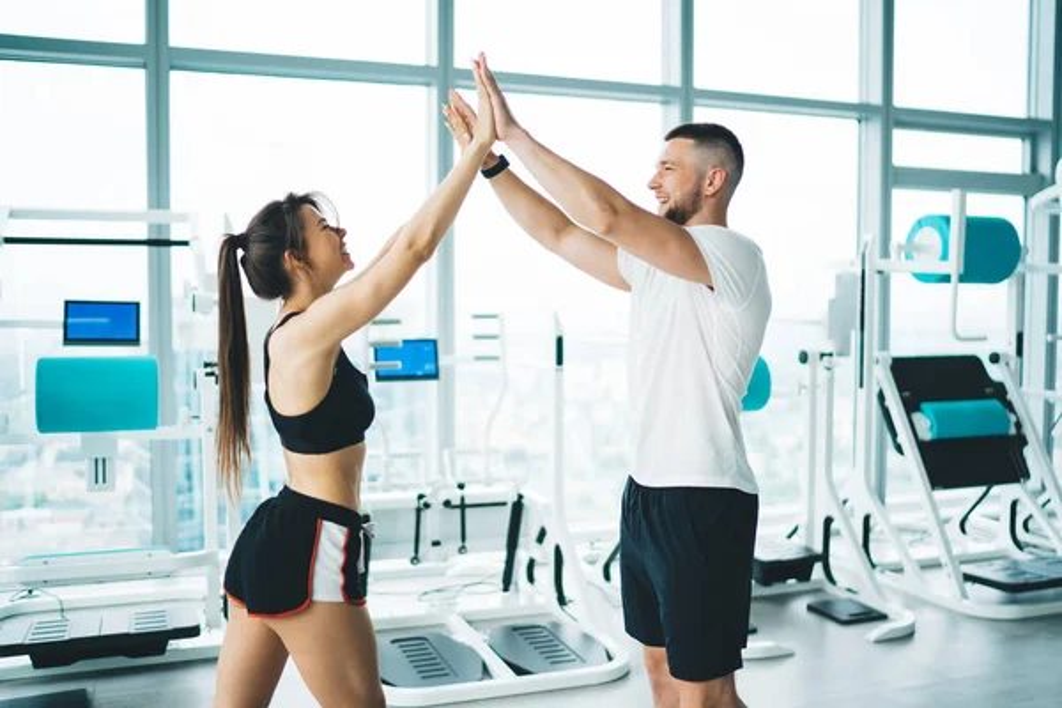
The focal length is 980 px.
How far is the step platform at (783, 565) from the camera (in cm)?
457.8
